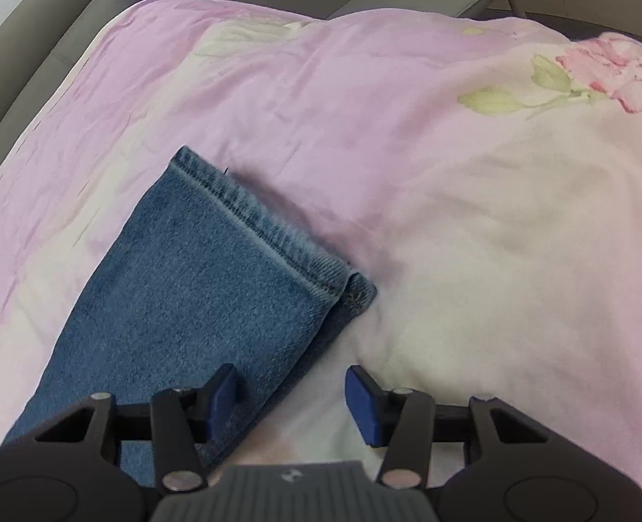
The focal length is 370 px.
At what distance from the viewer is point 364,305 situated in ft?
0.52

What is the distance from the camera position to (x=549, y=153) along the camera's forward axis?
0.13 meters

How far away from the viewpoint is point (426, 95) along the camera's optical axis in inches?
6.78

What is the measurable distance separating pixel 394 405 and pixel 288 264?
0.314 ft

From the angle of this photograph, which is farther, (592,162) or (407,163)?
(407,163)

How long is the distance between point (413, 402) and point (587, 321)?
0.219 ft

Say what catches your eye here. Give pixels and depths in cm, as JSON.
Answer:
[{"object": "pink floral bedspread", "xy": [447, 199], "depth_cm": 15.3}]

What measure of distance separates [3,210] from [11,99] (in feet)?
1.43

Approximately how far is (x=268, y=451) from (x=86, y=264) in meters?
0.31

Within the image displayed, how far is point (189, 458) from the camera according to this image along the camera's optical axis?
0.201ft

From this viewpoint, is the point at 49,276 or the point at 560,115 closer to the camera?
the point at 560,115

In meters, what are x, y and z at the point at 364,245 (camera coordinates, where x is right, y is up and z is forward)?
(0.020, 0.007, 0.173)

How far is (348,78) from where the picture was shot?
22.1cm

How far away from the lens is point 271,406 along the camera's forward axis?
0.523 ft

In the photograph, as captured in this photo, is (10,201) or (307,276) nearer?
(307,276)

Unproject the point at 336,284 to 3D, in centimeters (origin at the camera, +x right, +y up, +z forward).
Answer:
(0.7, -1.0, 16.0)

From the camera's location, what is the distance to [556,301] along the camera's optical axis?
110 mm

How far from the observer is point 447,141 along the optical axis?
161 mm
